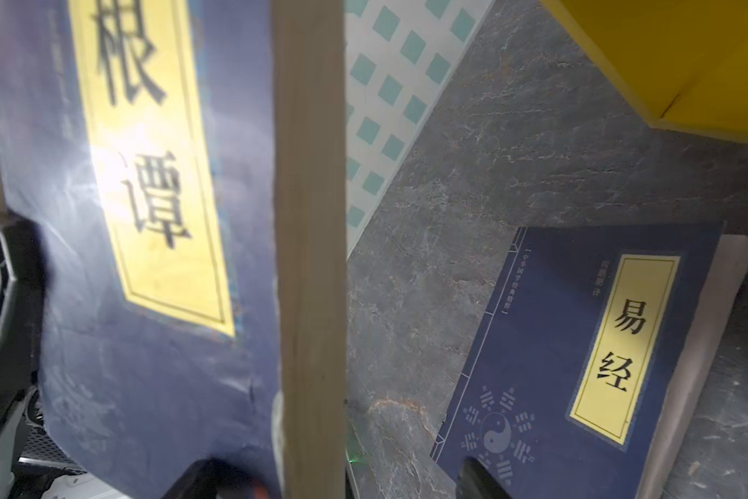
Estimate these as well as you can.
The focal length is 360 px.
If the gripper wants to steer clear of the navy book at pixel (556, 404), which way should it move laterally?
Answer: left
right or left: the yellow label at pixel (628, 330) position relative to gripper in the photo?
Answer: right
